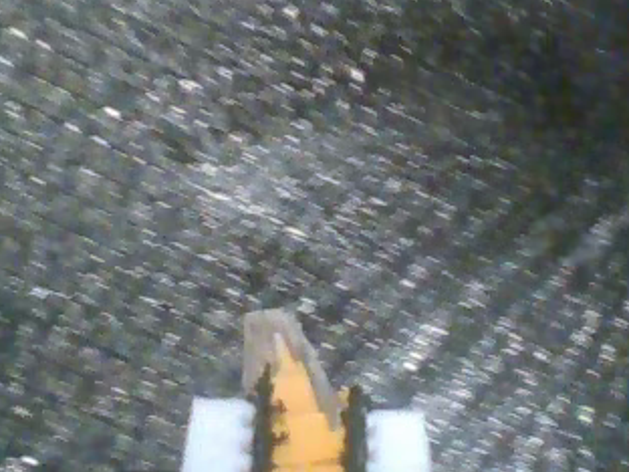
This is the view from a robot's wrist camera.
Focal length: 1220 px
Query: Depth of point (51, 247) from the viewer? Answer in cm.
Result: 35.4 cm
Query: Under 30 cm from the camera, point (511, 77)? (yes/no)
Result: No
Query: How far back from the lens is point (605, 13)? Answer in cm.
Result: 37.4 cm
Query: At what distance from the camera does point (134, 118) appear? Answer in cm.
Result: 35.8 cm
